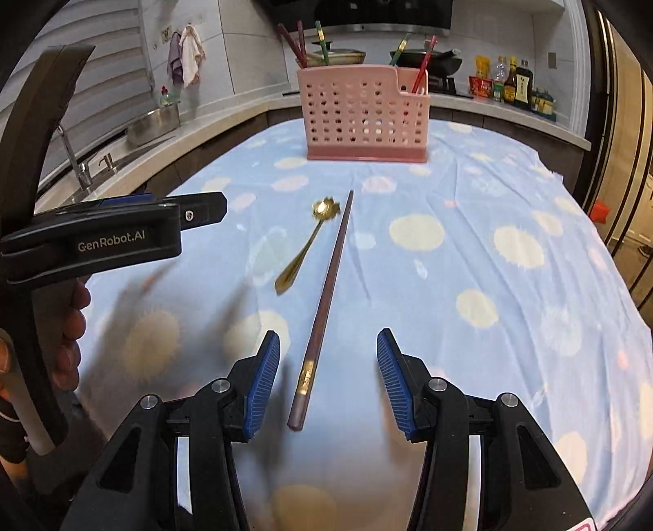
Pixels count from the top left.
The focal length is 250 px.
Input: the surface at (414, 435) further than 0.03 metres from cam
Format: JSON
Output: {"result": true}
Input: When you look at this photo, can you tell me which of the two, the surface at (309, 289) or the surface at (327, 431), is positioned farther away from the camera that took it? Format: JSON
Output: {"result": "surface at (309, 289)"}
Input: The surface at (310, 364) or the surface at (408, 290): which one is nearer the camera? Format: JSON
Output: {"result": "surface at (310, 364)"}
Input: Work out how far the surface at (310, 364) is from the surface at (309, 289). Use m. Format: JSON
Output: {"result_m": 0.06}
Input: Tell me how far into the scene the surface at (443, 315) sits, measured from the camera. Use m. Format: JSON
Output: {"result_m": 0.15}
